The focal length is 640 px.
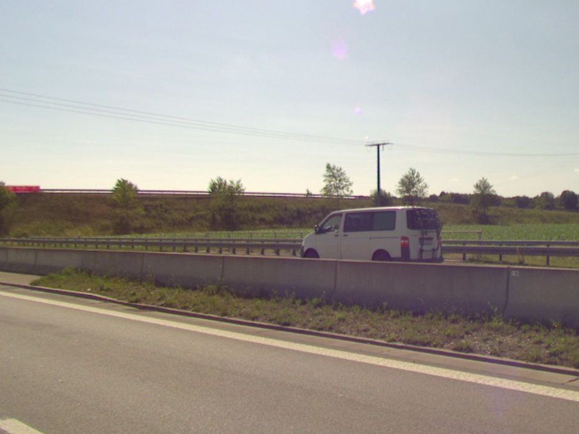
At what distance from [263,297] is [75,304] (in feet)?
13.8

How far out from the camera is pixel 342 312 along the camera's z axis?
33.5 feet

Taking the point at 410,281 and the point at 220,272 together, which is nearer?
the point at 410,281

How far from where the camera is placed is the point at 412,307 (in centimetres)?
962

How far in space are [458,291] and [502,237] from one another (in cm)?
682

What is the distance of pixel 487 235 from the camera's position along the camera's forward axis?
1513 cm

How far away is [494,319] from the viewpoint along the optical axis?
8.47 meters

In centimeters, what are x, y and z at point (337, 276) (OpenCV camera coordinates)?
(86, 101, 1119)

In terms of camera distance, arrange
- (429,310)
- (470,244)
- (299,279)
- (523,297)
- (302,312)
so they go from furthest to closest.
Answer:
(470,244) > (299,279) > (302,312) > (429,310) > (523,297)

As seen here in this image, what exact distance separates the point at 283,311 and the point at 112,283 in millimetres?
6772

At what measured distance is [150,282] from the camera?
15.6 metres

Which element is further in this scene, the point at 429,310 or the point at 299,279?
the point at 299,279

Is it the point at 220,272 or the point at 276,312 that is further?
the point at 220,272

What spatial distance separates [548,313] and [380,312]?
2.76m

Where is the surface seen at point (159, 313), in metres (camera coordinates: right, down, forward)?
(-2.44, 1.80, 12.84)

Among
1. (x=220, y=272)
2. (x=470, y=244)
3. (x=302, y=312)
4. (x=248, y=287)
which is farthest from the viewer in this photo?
(x=470, y=244)

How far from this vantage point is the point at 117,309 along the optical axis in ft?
41.6

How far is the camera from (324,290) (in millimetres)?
11344

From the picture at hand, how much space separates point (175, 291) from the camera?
1438 centimetres

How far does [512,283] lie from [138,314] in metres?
6.92

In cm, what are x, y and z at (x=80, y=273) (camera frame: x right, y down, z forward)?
(-554, 149, 1829)

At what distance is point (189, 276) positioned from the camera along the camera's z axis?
48.7ft

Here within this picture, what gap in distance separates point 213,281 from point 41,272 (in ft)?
30.6
